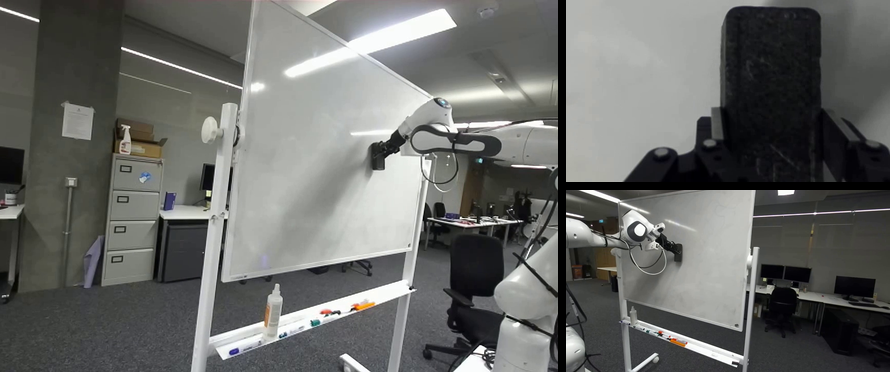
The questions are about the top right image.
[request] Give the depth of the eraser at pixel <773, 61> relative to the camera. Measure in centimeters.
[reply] Estimated at 15.8 cm.
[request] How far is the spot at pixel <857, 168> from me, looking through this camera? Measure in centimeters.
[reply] The spot at pixel <857, 168> sits about 12.0 cm away.
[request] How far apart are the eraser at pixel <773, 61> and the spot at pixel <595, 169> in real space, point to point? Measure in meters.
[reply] Roughly 0.146 m.
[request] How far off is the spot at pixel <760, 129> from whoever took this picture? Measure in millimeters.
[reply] Looks like 154 mm.
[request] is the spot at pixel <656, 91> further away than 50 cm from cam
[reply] No.
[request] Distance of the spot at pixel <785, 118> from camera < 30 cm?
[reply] Yes.
